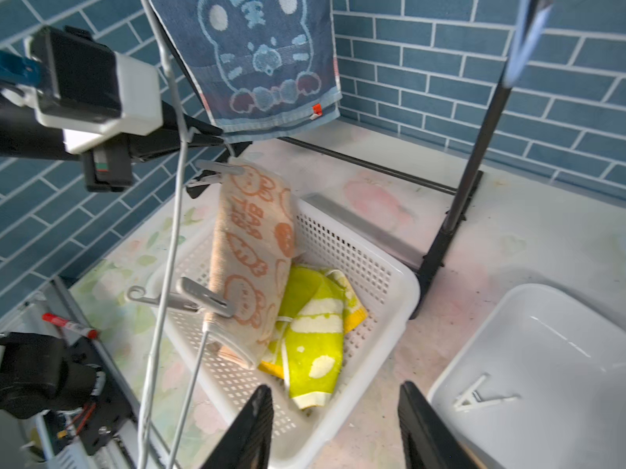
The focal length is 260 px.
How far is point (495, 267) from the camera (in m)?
0.437
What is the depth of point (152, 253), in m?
0.591
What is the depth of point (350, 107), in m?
0.722
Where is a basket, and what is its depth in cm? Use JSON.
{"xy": [385, 285], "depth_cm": 38.7}
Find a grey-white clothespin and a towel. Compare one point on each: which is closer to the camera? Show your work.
Grey-white clothespin: at (469, 401), depth ~ 34.2 cm
Towel: at (255, 49), depth ~ 41.8 cm
Comparison: 34.2 < 41.8
Closer: grey-white clothespin
